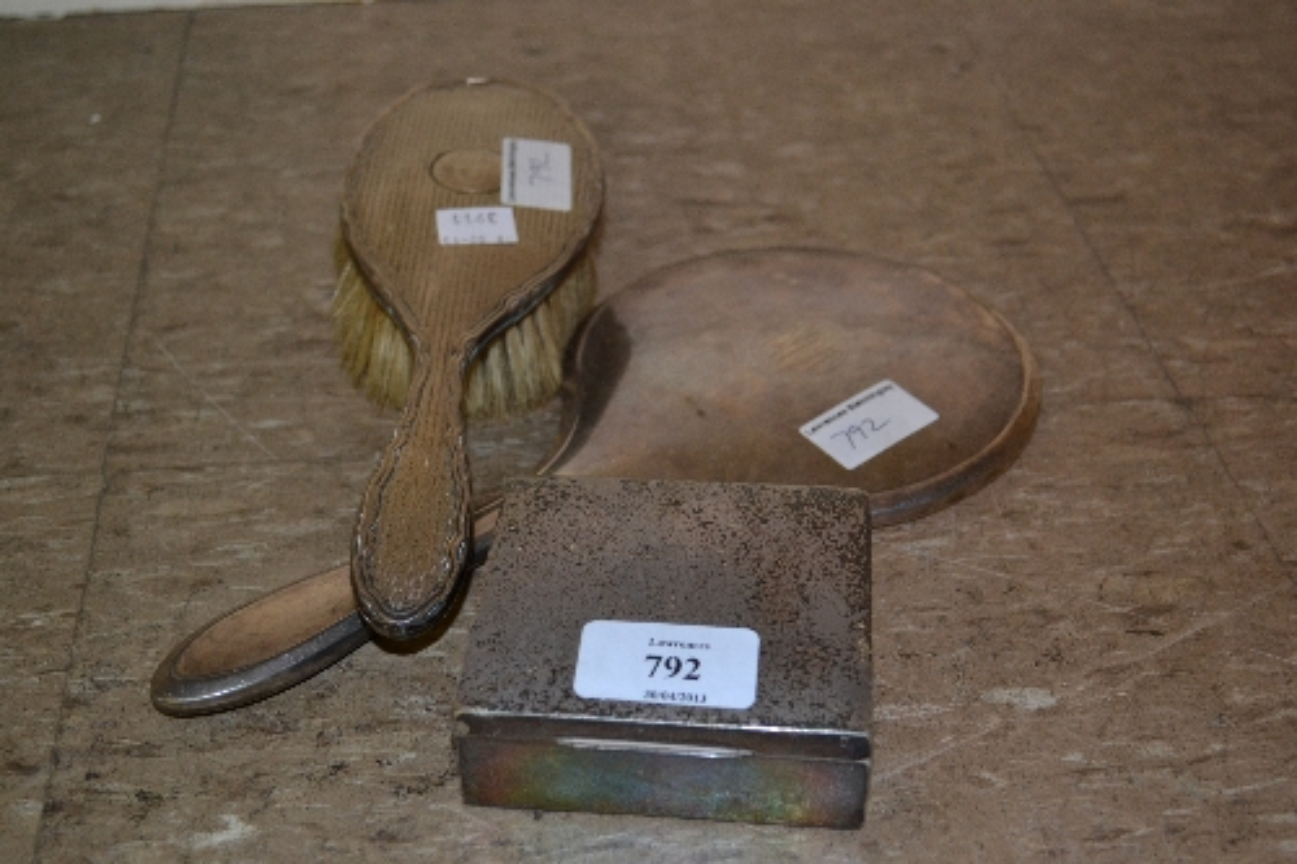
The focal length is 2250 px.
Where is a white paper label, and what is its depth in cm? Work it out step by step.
Location: (667, 665)
Opposite edges: (577, 657), (756, 670)
Size in pixels = √((756 − 577)² + (670 − 657)²) = 179 px
Actual size ≈ 4.7 cm
Distance = focal length × actual size ÷ size in pixels = 2250 × 4.7 ÷ 179 = 59.1 cm
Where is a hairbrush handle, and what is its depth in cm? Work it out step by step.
Location: (416, 507)
Opposite edges: (392, 636), (452, 351)
Size in pixels = √((452 − 392)² + (636 − 351)²) = 291 px
Actual size ≈ 8.0 cm
Distance = focal length × actual size ÷ size in pixels = 2250 × 8.0 ÷ 291 = 61.9 cm
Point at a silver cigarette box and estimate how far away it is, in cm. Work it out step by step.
Location: (670, 655)
Opposite edges: (468, 660), (867, 644)
Size in pixels = √((867 − 468)² + (660 − 644)²) = 399 px
Actual size ≈ 10.5 cm
Distance = focal length × actual size ÷ size in pixels = 2250 × 10.5 ÷ 399 = 59.2 cm
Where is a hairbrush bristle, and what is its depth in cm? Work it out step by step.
Location: (494, 364)
Opposite edges: (338, 341), (566, 346)
Size in pixels = √((566 − 338)² + (346 − 341)²) = 228 px
Actual size ≈ 7.5 cm
Distance = focal length × actual size ÷ size in pixels = 2250 × 7.5 ÷ 228 = 74.0 cm
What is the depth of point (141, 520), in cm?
70.8
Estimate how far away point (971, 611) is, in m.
0.675
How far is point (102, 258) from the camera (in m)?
0.825
